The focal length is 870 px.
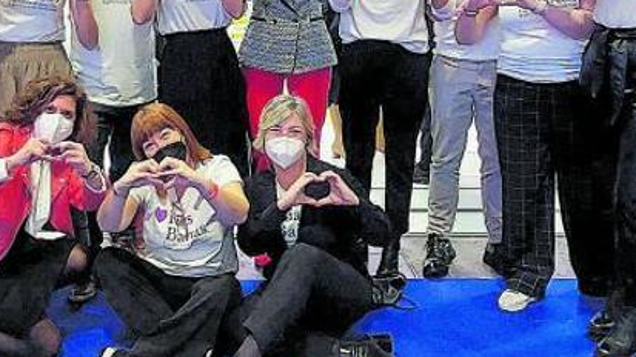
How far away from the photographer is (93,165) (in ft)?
9.49

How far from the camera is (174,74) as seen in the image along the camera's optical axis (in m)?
3.23

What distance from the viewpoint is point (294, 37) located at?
3.26 meters

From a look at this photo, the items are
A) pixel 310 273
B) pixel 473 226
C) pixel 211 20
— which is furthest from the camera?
pixel 473 226

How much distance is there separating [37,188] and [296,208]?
0.86 m

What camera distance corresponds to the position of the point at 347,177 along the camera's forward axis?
3.02 metres

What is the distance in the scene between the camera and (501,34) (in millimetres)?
3218

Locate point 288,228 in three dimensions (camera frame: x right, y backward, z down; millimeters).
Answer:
(-100, -2995, 168)

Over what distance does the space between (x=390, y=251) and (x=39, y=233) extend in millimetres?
1360

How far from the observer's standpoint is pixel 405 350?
302cm

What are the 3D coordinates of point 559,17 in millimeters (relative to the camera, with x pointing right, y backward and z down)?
(826, -2974, -551)

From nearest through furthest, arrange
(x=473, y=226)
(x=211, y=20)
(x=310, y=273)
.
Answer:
(x=310, y=273)
(x=211, y=20)
(x=473, y=226)

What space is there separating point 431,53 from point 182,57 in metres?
1.01

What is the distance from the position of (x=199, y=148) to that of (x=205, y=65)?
0.41 m

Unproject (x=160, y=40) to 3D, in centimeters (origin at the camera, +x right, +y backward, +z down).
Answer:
(-59, -327, -52)

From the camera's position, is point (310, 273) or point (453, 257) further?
point (453, 257)

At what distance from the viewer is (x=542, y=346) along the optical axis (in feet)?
10.1

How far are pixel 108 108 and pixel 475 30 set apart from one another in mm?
1398

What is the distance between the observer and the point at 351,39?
3290 millimetres

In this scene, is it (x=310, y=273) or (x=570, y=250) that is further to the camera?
(x=570, y=250)

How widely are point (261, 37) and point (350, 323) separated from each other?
112 cm

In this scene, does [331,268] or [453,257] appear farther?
[453,257]

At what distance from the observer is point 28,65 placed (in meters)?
3.03
